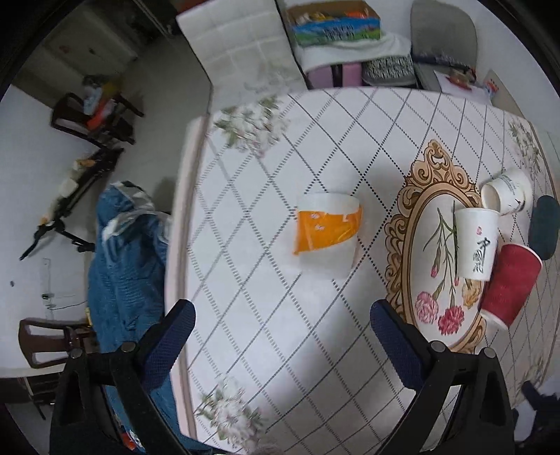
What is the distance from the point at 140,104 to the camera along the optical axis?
1.742 meters

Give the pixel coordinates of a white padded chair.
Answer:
[238, 46]

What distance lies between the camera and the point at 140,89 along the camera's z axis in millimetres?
1855

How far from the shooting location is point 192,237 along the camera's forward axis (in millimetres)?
344

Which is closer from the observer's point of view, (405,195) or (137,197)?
(405,195)

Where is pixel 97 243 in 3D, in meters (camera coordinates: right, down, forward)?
(-0.912, 0.025, 0.769)

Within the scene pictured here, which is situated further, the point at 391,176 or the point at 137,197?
the point at 137,197

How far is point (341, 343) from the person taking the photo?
0.866ft

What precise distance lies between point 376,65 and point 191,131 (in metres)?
0.789

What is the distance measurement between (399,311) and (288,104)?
1.273 ft

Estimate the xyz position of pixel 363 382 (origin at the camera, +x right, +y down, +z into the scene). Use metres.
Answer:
(0.118, 0.210, 0.245)

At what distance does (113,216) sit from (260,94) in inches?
31.51

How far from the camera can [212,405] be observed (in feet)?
0.943

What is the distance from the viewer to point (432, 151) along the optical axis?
270 millimetres

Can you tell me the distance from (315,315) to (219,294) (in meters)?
0.149

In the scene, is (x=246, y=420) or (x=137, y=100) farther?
(x=137, y=100)

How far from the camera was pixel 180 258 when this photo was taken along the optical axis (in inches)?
13.52

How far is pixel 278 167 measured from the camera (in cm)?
32.6
